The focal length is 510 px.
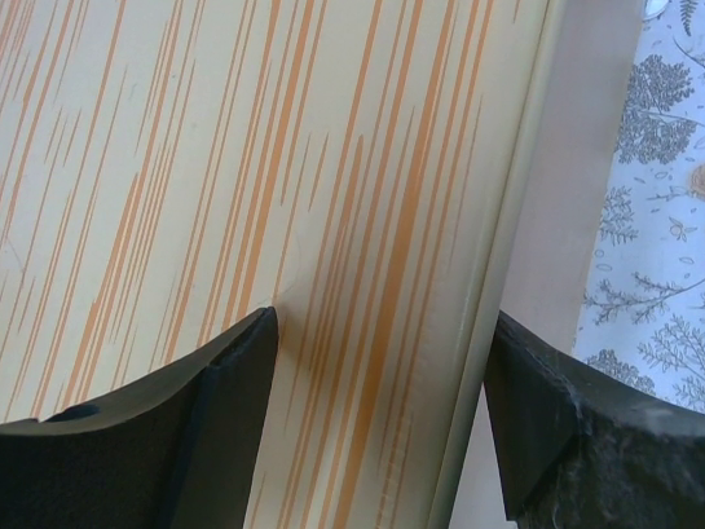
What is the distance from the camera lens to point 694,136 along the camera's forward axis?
0.363m

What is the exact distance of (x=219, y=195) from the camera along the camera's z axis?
0.533 feet

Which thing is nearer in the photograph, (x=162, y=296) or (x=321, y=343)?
(x=321, y=343)

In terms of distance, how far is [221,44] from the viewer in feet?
0.555

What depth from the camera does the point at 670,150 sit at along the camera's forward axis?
0.369 metres

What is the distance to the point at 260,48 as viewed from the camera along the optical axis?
162 millimetres

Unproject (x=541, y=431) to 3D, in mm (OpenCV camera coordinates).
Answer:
(35, 31, 92)

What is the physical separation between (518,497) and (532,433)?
0.020m

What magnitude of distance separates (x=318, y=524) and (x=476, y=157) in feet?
0.341

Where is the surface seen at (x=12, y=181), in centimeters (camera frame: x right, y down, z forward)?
(-13.7, -3.3, 20.9)

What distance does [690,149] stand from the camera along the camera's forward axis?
36.3cm

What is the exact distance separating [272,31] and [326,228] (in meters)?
0.068

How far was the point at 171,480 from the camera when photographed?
0.256ft

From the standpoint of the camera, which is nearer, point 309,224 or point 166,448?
point 166,448

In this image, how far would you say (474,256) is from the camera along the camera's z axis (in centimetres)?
12.5

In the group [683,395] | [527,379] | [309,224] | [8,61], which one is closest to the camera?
[527,379]

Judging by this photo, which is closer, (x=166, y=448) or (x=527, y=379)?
(x=166, y=448)

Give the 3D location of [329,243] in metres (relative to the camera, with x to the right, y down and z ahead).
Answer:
(-0.006, -0.006, 0.144)

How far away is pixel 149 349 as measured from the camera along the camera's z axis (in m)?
0.165

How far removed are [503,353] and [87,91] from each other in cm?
18.0

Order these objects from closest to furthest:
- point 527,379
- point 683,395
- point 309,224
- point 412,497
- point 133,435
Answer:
point 133,435 < point 527,379 < point 412,497 < point 309,224 < point 683,395

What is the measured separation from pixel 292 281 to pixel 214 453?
2.34 inches

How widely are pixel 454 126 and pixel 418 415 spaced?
0.245 ft
